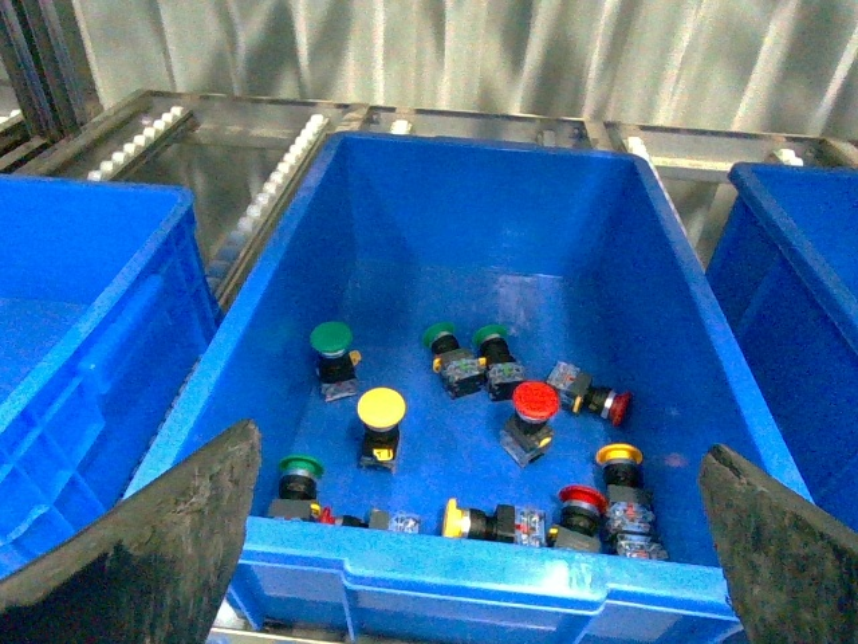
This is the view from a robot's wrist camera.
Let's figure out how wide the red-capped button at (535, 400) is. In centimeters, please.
4.0 centimeters
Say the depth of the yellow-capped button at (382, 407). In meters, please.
0.453 meters
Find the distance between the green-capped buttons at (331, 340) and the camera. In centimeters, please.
51.1 centimeters
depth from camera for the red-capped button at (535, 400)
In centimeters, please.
45.5 centimeters
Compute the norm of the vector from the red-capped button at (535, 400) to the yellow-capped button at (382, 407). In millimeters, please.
130 millimeters
